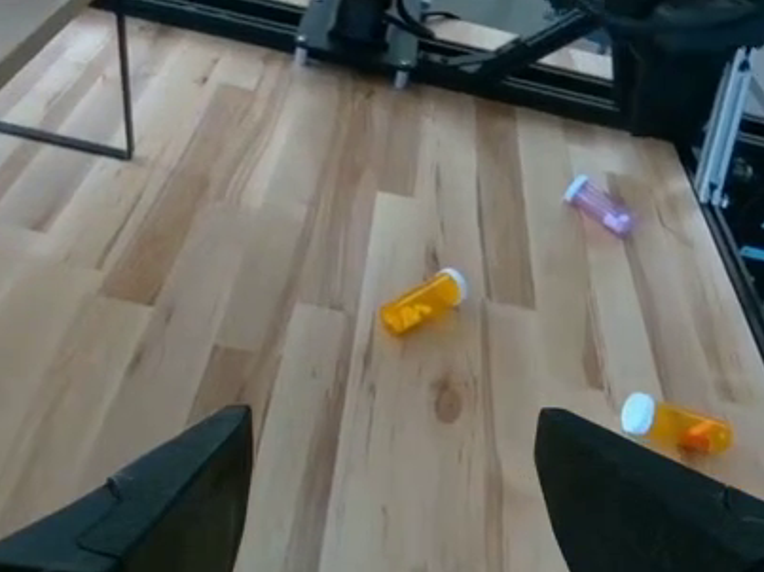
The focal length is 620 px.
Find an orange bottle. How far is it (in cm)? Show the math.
Pixel: (436, 296)
Opposite edges: (385, 327), (463, 279)
Size in pixels = √((463 - 385)² + (327 - 279)²) = 92 px
True size ≈ 6.6 cm
Distance from the camera = focal length · true size / size in pixels = 620 · 6.6 / 92 = 44.5 cm
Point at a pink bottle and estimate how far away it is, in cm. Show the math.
Pixel: (584, 196)
Opposite edges: (571, 186), (631, 225)
Size in pixels = √((631 - 571)² + (225 - 186)²) = 72 px
True size ≈ 6.3 cm
Distance from the camera = focal length · true size / size in pixels = 620 · 6.3 / 72 = 54.2 cm
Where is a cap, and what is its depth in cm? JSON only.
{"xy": [639, 404], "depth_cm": 39.5}
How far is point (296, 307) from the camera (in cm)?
42.0
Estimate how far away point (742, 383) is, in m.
0.446
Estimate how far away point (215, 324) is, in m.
0.398
